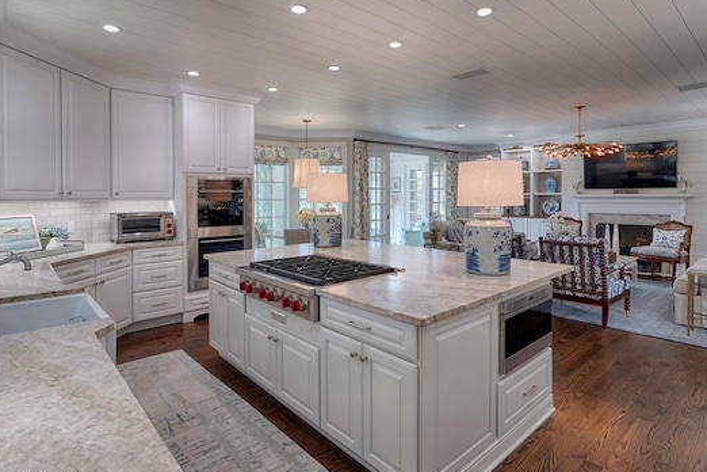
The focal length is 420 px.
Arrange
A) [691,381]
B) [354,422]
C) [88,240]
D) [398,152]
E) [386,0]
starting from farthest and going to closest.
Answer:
[398,152] > [88,240] > [691,381] > [386,0] > [354,422]

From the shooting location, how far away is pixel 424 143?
8.61m

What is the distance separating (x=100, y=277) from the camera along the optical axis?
3.72 m

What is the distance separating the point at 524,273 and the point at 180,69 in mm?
3495

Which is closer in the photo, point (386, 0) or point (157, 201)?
point (386, 0)

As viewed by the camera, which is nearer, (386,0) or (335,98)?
(386,0)

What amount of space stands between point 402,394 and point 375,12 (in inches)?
89.7

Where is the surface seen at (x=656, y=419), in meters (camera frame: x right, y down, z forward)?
(1.85, 1.11, 2.54)

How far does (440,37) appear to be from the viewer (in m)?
3.02

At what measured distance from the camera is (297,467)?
218cm

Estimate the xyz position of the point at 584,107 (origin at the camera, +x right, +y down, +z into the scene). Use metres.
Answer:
(3.10, -1.72, 5.43)

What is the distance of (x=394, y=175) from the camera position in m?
9.23

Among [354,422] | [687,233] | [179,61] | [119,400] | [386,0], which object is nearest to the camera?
[119,400]

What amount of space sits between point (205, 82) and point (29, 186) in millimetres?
1857

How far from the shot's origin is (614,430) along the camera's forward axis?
2438 mm

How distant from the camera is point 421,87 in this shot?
173 inches

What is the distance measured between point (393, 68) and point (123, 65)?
2.45 m

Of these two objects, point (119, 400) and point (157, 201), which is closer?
point (119, 400)

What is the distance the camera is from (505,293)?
6.66ft

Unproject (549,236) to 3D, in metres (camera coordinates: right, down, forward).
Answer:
(2.22, 0.00, 4.64)

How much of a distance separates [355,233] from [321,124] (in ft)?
6.51

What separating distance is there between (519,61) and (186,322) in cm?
421

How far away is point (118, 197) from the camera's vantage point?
421cm
